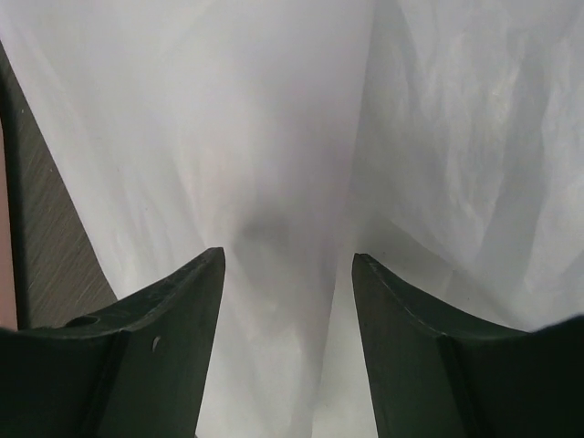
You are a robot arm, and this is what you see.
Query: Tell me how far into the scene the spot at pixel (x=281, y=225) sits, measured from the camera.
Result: 21.1 cm
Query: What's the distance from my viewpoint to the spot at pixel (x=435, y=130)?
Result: 16.8 cm
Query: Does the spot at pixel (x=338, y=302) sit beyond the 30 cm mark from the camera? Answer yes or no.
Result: No
